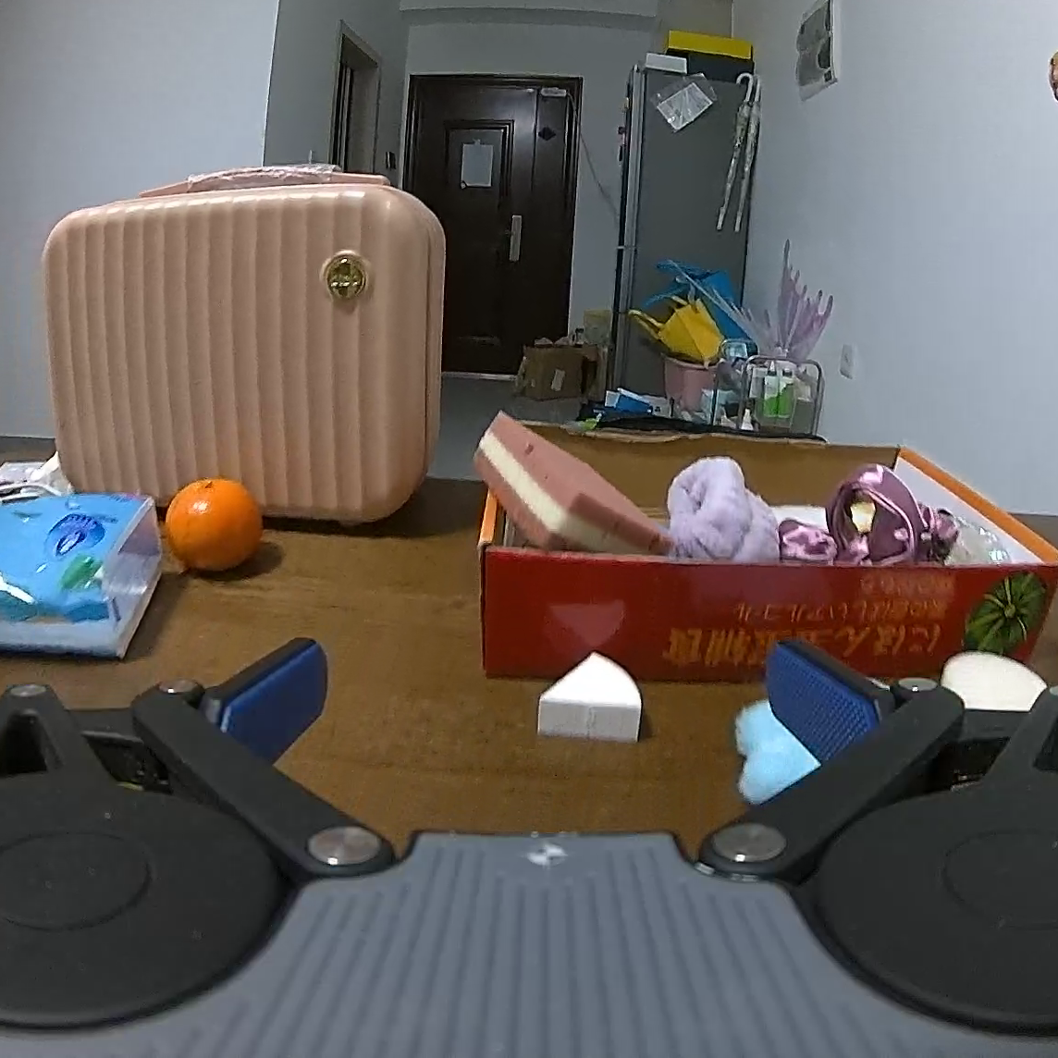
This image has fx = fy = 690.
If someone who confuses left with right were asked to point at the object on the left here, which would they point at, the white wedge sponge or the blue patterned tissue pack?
the white wedge sponge
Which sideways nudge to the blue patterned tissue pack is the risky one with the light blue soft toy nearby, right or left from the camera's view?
right
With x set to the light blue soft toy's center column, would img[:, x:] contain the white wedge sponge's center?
no
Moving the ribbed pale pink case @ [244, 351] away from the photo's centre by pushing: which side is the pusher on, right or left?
right
